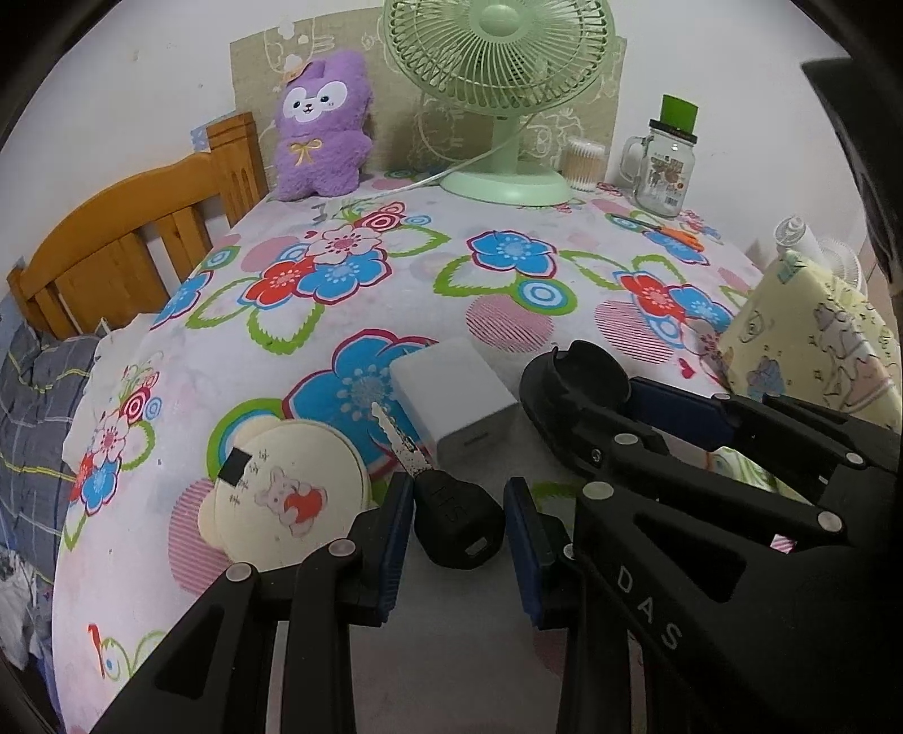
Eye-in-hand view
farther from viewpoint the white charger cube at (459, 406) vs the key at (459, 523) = The white charger cube.
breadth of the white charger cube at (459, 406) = 4 centimeters.
